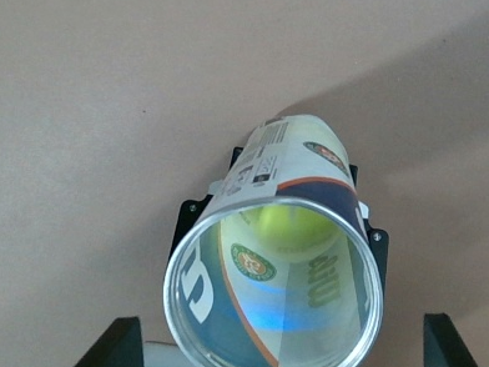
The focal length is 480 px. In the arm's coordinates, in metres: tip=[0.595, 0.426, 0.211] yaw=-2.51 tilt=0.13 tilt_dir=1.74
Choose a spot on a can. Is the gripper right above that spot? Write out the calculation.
Can: at (272, 286)
Where the gripper would land: (314, 162)
Gap right in the picture ≈ -0.010 m
Gap up in the picture ≈ -0.012 m
Picture right, in the arm's axes = (cos(yaw), sin(yaw)) = (cos(-2.51), sin(-2.51)) = (-0.807, -0.590)
Picture up, in the arm's axes = (-sin(yaw), cos(yaw)) = (0.590, -0.807)
Move = gap right * picture right + gap up * picture up = -0.010 * (-0.807, -0.590) + (-0.012) * (0.590, -0.807) = (0.001, 0.016) m
Goal = tip + move = (0.595, 0.426) + (0.001, 0.016) = (0.596, 0.442) m
Length of the move = sqrt(0.001^2 + 0.016^2) = 0.016 m
Lined up (within 0.02 m)? 0.016 < 0.02, so yes
